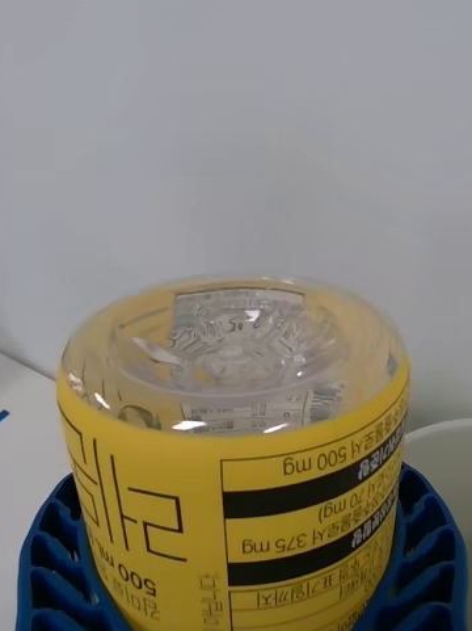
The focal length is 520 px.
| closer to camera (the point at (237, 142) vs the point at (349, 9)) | the point at (349, 9) |
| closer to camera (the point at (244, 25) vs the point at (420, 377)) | the point at (244, 25) |
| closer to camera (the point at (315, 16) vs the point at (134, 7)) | the point at (315, 16) |
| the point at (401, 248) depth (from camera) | 33.5 centimetres |
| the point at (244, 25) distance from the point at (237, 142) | 7.7 centimetres |
